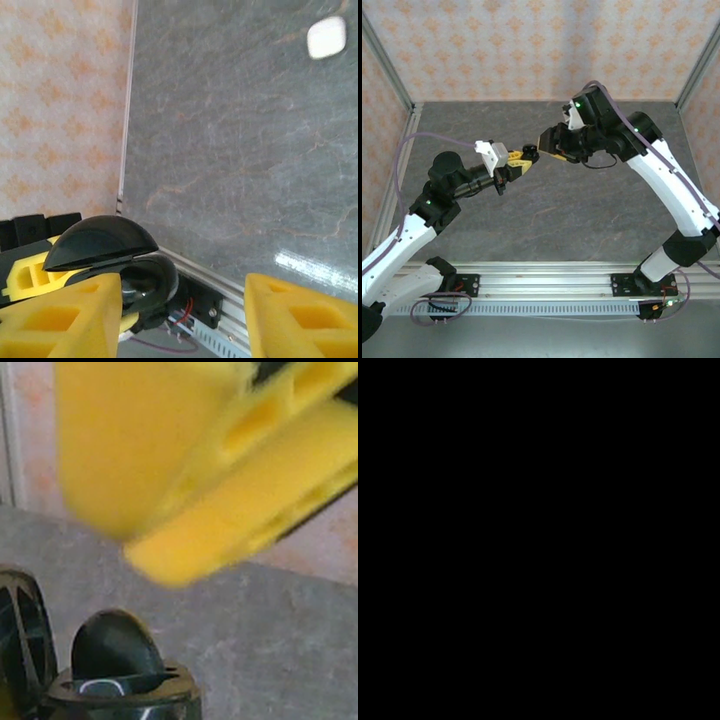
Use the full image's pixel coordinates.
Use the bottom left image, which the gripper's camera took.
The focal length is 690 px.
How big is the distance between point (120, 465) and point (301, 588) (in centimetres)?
67.1

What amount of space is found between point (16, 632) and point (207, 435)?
0.120 feet

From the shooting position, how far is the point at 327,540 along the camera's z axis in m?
0.812

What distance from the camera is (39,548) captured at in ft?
2.699

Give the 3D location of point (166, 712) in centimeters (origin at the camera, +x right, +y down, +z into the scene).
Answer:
(-0.2, 1.9, 7.5)

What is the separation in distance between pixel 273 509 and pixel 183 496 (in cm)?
4.8

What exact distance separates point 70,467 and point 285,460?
0.200 feet

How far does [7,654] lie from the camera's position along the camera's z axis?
7.7 centimetres

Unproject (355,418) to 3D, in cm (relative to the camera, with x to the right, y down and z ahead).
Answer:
(3.8, -2.7, 15.4)

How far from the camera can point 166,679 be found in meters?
0.086

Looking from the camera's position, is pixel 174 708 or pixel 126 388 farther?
pixel 126 388

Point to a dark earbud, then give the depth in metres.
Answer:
(119, 640), 0.088 metres

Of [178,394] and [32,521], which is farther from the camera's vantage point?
[32,521]

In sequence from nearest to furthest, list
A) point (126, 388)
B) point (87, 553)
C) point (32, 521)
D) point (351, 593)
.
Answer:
point (126, 388) < point (351, 593) < point (87, 553) < point (32, 521)

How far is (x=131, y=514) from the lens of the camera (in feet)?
0.347

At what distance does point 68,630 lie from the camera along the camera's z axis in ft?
2.238

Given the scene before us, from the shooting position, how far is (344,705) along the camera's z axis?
1.974 feet

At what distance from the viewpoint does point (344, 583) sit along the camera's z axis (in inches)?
32.56
